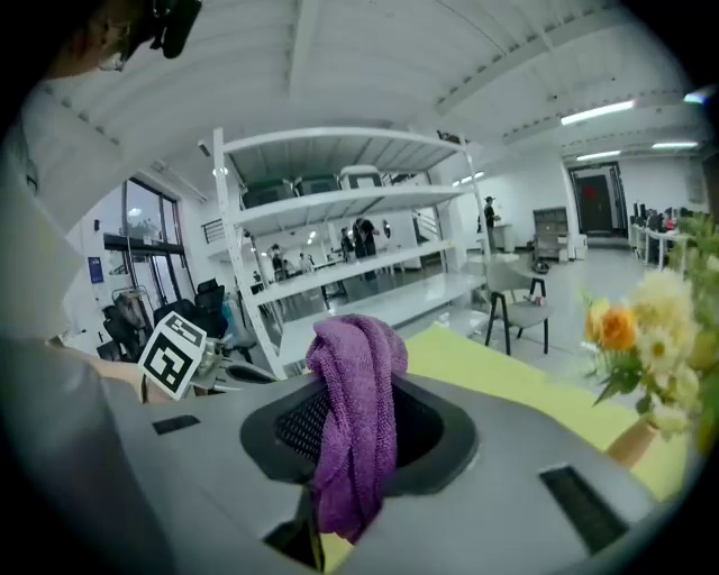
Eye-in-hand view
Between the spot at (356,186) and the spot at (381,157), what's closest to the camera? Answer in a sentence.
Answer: The spot at (356,186) is the nearer one.
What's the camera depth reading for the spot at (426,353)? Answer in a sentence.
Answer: I'd say 0.50 m.
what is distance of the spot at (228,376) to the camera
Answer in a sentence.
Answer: The camera is 0.17 m from the spot at (228,376).
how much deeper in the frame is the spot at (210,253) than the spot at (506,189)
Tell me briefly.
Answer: Roughly 2.04 m farther from the camera.
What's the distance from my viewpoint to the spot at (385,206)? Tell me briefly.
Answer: 1.40 m from the camera.
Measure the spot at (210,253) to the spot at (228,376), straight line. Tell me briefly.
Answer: roughly 7.85 m
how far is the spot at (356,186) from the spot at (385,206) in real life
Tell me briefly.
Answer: Roughly 0.45 m in a straight line.
